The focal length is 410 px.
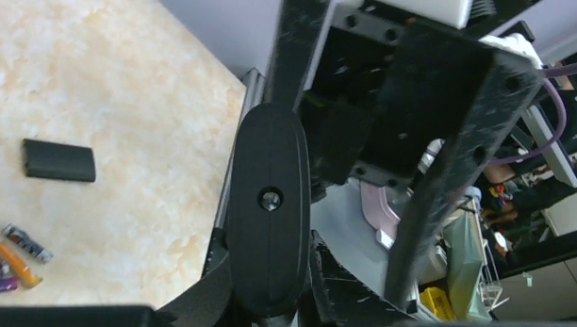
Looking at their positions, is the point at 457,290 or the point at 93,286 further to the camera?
the point at 457,290

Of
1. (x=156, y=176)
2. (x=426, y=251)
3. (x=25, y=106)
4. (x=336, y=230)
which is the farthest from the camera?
(x=336, y=230)

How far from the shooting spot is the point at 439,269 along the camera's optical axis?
261.5 centimetres

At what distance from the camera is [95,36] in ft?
1.669

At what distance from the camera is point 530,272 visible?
152.66 inches

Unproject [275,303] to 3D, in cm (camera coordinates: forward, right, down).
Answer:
(7.3, -0.2, 2.6)

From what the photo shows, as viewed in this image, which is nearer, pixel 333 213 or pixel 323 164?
pixel 323 164

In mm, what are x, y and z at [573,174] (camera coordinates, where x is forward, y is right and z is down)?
(894, 624, 25)

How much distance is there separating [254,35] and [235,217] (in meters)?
0.720

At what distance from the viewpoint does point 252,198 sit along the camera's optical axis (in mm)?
75

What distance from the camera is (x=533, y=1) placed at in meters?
0.239

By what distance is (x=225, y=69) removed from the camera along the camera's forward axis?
0.726 meters

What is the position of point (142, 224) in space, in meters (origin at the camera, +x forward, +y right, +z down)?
(0.433, -0.157, 0.066)

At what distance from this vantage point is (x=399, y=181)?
235 millimetres

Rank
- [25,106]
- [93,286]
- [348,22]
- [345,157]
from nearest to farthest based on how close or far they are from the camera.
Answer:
[348,22], [345,157], [93,286], [25,106]

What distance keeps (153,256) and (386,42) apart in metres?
0.334

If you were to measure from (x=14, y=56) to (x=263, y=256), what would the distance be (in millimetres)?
447

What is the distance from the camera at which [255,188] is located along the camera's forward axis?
0.249 feet

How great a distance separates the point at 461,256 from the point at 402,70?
2.588 meters

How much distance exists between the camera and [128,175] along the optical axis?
448 mm

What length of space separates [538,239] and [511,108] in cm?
520.5

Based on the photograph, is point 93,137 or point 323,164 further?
point 93,137

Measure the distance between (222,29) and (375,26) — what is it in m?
0.595
